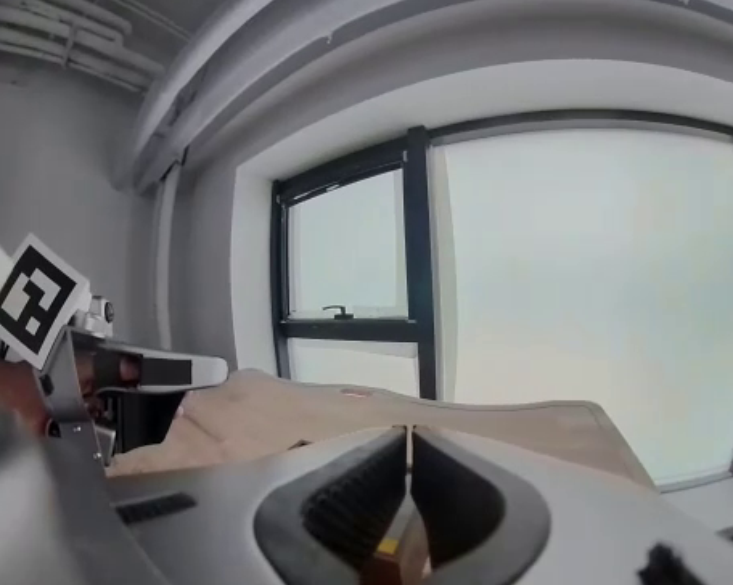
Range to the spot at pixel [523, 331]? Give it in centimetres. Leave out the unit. 83.9
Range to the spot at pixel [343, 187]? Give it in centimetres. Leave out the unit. 126.6
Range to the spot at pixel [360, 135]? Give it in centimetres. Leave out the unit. 106.1
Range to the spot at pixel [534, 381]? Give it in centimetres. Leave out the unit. 80.7
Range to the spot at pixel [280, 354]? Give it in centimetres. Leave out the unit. 142.0
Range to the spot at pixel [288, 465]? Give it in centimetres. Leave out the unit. 6.6
